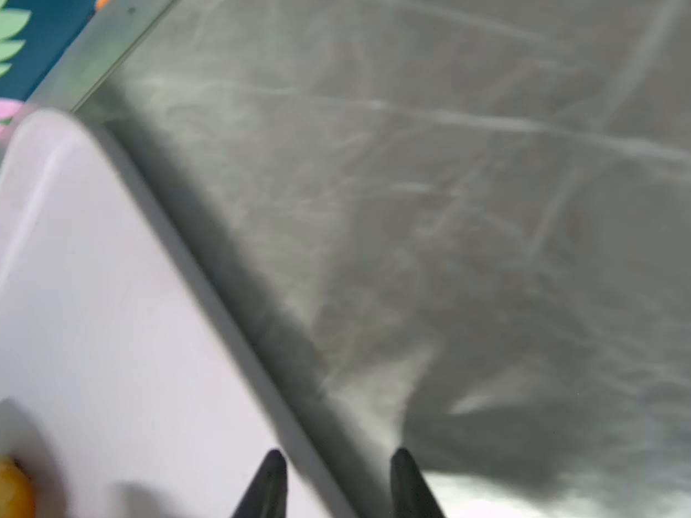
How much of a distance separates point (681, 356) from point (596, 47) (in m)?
0.057

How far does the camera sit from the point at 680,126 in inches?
2.65

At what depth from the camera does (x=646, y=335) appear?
0.244 feet

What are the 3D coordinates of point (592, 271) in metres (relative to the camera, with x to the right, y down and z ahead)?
(0.049, 0.002, 0.076)

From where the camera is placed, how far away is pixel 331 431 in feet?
0.352

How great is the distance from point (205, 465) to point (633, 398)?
0.126 metres

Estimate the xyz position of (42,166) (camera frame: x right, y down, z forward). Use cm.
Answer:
(-11.6, -3.3, 13.7)

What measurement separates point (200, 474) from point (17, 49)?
0.567 feet

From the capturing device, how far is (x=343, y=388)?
0.339 feet

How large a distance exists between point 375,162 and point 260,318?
5.5 cm

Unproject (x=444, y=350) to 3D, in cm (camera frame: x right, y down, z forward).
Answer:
(2.4, 2.1, 9.1)

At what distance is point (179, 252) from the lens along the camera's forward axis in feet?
0.369

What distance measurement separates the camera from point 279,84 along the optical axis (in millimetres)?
96

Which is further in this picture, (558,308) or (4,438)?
(4,438)

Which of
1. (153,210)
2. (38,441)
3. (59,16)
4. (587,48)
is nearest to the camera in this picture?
(587,48)

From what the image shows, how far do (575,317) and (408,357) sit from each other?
0.037m

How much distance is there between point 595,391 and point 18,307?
220 millimetres

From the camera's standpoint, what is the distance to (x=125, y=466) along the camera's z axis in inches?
5.90

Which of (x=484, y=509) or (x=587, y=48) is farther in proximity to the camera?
(x=484, y=509)

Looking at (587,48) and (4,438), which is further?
(4,438)

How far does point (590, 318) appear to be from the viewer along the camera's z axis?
0.078 metres

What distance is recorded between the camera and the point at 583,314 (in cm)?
7.8

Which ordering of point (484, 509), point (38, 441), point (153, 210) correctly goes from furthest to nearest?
point (38, 441)
point (153, 210)
point (484, 509)
